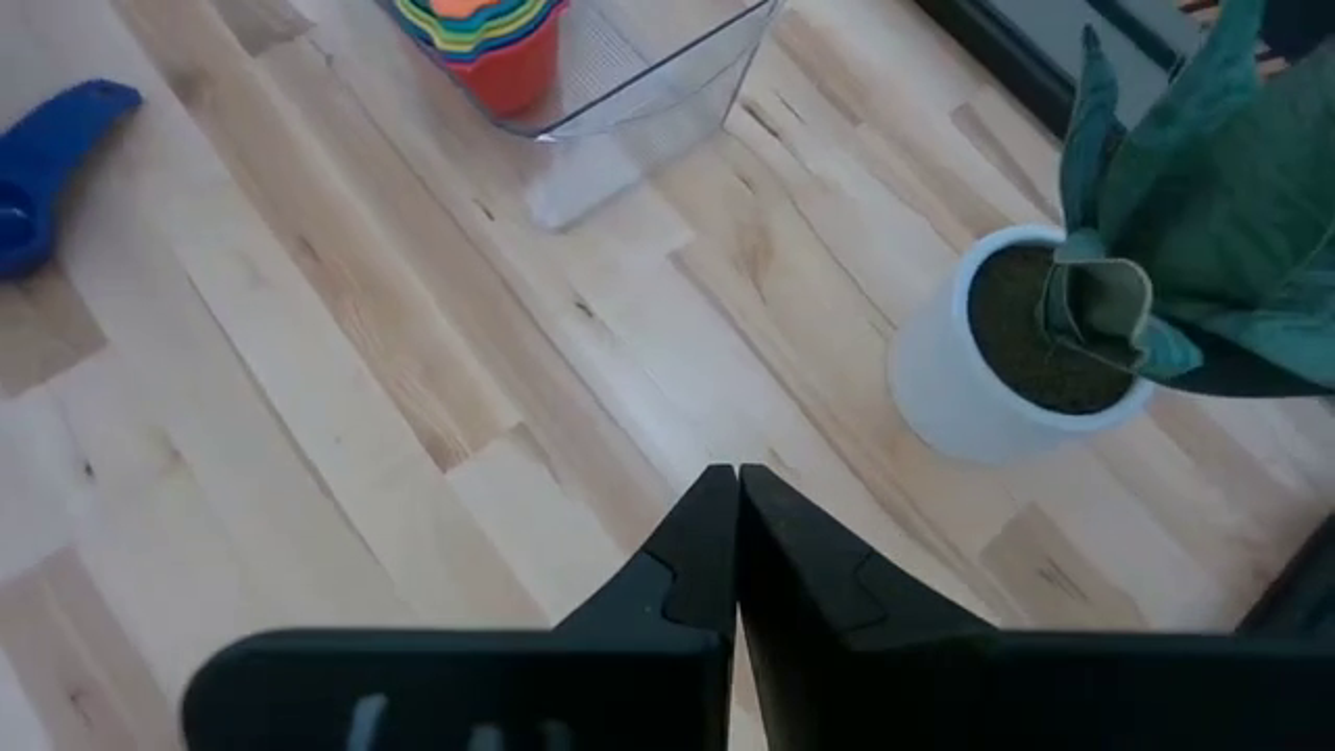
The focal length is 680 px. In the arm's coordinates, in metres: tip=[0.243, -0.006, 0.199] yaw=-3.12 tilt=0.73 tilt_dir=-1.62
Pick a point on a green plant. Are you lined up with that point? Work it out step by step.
Green plant: at (1190, 291)
Spot straight below the gripper: (669, 590)
Gap right in the image ≈ 0.156 m
Gap up in the image ≈ 0.082 m
Image right, in the arm's axes = (cos(yaw), sin(yaw)) = (cos(-3.12), sin(-3.12)) = (-1.000, -0.022)
Image up, in the arm's axes = (-sin(yaw), cos(yaw)) = (0.022, -1.000)
Move = gap right * image right + gap up * image up = 0.156 * (-1.000, -0.022) + 0.082 * (0.022, -1.000) = (-0.154, -0.085) m
Goal = tip + move = (0.243, -0.006) + (-0.154, -0.085) = (0.089, -0.091) m
Length of the move = sqrt((-0.154)^2 + (-0.085)^2) = 0.176 m
Lined up (within 0.02 m)? 0.176 >= 0.02, so no
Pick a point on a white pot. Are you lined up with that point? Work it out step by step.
White pot: at (971, 418)
Spot straight below the gripper: (669, 590)
Gap right in the image ≈ 0.131 m
Gap up in the image ≈ 0.071 m
Image right, in the arm's axes = (cos(yaw), sin(yaw)) = (cos(-3.12), sin(-3.12)) = (-1.000, -0.022)
Image up, in the arm's axes = (-sin(yaw), cos(yaw)) = (0.022, -1.000)
Move = gap right * image right + gap up * image up = 0.131 * (-1.000, -0.022) + 0.071 * (0.022, -1.000) = (-0.129, -0.074) m
Goal = tip + move = (0.243, -0.006) + (-0.129, -0.074) = (0.114, -0.080) m
Length of the move = sqrt((-0.129)^2 + (-0.074)^2) = 0.149 m
Lined up (within 0.02 m)? 0.149 >= 0.02, so no
